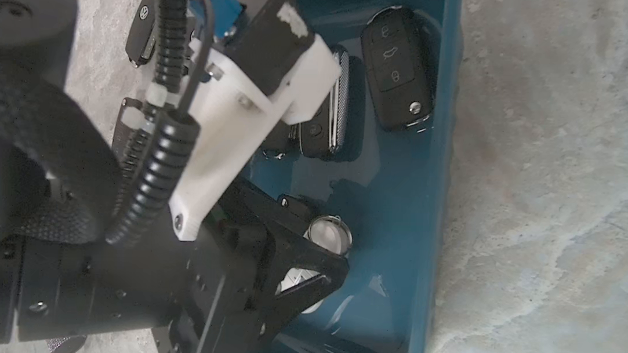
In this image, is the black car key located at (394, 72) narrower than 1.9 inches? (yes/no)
yes
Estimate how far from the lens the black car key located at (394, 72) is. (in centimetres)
22.3 centimetres
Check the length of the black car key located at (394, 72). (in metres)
0.067 metres
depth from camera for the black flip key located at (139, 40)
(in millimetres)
403 millimetres
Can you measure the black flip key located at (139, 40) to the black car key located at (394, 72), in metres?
0.282 metres
